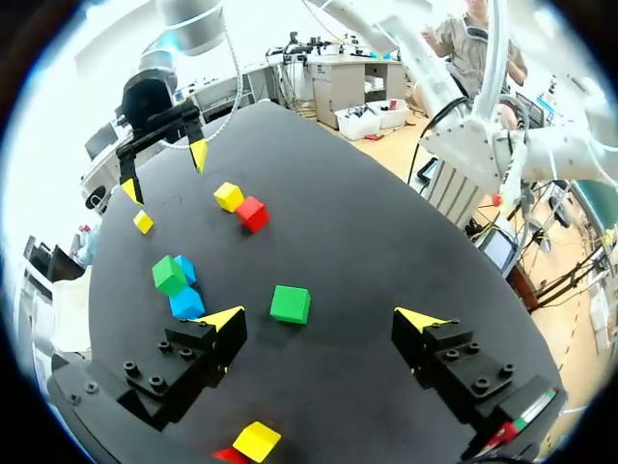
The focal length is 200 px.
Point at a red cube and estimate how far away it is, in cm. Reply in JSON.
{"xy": [252, 212], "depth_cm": 24.6}
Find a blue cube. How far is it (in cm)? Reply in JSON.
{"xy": [187, 266], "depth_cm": 22.5}
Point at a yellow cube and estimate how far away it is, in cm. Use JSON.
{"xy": [228, 195], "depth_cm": 27.0}
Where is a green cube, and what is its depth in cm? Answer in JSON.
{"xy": [291, 300], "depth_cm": 18.1}
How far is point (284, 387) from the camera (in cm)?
15.7
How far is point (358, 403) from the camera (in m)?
0.142
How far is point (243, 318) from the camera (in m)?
0.102
